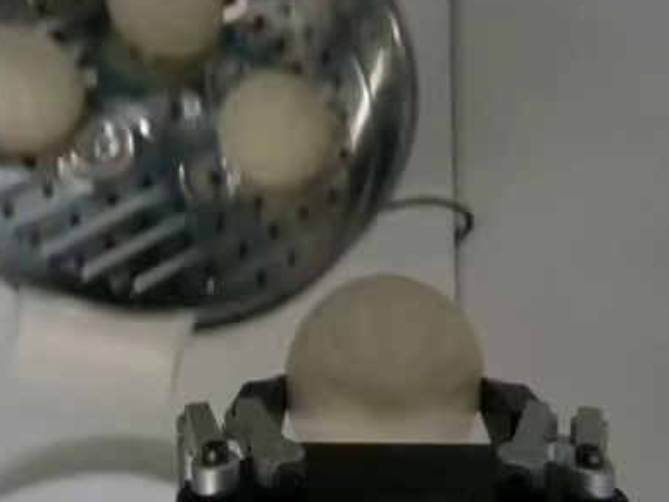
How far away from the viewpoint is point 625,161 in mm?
654

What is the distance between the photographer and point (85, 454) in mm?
447

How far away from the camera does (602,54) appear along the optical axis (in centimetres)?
68.6

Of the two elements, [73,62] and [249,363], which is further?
[249,363]

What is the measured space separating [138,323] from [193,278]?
0.253 feet

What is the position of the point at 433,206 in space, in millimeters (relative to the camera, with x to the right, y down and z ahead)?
(103, -46, 578)

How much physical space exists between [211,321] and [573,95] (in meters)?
0.532

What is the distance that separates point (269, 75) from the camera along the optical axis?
36.4 cm

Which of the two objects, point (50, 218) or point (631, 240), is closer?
point (50, 218)

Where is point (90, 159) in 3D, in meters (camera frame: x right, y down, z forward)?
(-0.157, -0.059, 0.370)

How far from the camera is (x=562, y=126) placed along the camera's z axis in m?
0.643

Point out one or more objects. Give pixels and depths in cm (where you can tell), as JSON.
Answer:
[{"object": "bun", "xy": [383, 351]}, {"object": "steel basket", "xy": [333, 195], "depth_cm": 40.3}]

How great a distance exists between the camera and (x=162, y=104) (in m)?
0.387

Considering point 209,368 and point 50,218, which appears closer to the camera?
point 50,218

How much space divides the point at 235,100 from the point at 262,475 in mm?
267

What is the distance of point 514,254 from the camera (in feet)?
1.922

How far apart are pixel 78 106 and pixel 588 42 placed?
0.600 metres

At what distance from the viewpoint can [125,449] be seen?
0.454 meters
